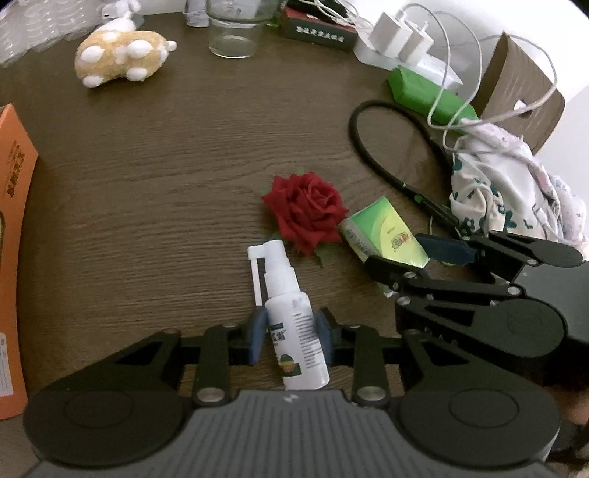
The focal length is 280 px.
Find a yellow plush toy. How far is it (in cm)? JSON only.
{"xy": [115, 50], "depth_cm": 17.3}
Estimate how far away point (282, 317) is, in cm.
14.9
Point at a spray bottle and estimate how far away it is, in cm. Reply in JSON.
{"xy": [291, 324], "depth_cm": 14.7}
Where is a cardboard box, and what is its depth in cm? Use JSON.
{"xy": [299, 25], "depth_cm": 29.0}
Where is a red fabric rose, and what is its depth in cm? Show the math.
Pixel: (307, 208)
Edges: (290, 175), (324, 242)
Size in the image = √((324 − 290)² + (242 − 175)²) = 75 px
Real size ≈ 5.3 cm
Depth = focal length × real size / size in the image = 280 × 5.3 / 75 = 19.8 cm
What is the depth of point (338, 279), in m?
0.206
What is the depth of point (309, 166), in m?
0.235
